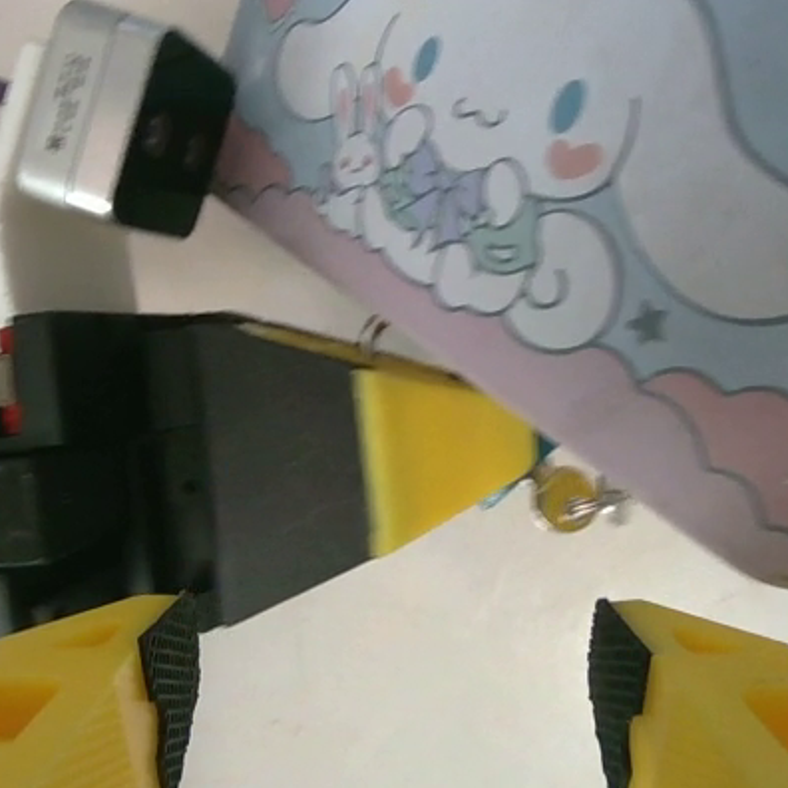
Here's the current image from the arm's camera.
### You're looking through the wrist camera. How would you move to aim straight at the cartoon tin at (x=625, y=176)?
Move 3.2 cm right and 4.6 cm up.

### So how far away from us is the cartoon tin at (x=625, y=176) in this picture?
Roughly 10.8 cm.

